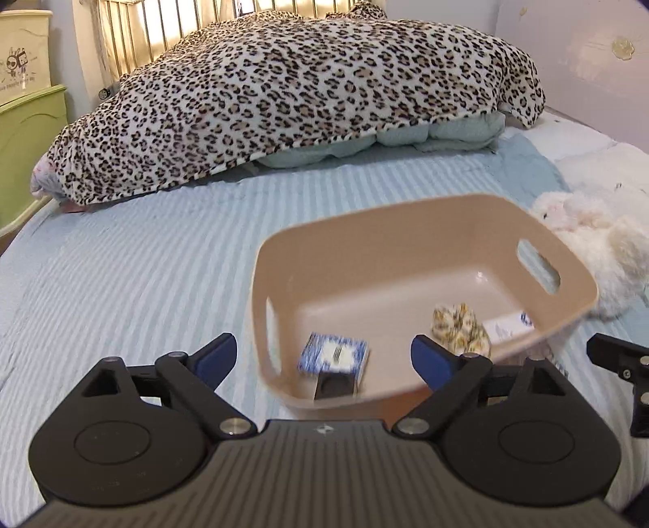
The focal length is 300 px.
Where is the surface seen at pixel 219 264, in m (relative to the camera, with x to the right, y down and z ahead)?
(-0.162, 0.001, 0.442)

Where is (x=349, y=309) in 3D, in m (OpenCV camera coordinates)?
(0.029, 0.054, 0.361)

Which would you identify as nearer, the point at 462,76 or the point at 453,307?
the point at 453,307

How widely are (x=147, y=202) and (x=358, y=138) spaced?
1.796 ft

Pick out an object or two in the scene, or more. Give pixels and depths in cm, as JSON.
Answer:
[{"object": "striped bed", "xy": [121, 276], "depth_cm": 43.6}, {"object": "blue-and-white floral tissue pack", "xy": [333, 358], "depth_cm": 28.9}, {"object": "smooth tan plastic basket", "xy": [458, 211], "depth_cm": 33.2}]

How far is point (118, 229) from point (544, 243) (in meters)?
0.773

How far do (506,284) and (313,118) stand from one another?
20.08 inches

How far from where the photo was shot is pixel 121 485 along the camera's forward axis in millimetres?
34

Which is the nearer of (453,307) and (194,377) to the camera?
(194,377)

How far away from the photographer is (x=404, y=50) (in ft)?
1.789

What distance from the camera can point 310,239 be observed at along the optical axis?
32.2 cm

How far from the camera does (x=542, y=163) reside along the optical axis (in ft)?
1.839

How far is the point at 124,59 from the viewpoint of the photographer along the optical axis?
1160mm

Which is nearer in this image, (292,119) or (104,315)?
(104,315)

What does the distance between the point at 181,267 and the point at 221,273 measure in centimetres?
7.9

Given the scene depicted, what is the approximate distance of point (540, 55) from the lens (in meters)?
0.741

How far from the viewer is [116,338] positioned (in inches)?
13.23

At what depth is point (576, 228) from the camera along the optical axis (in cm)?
31.3
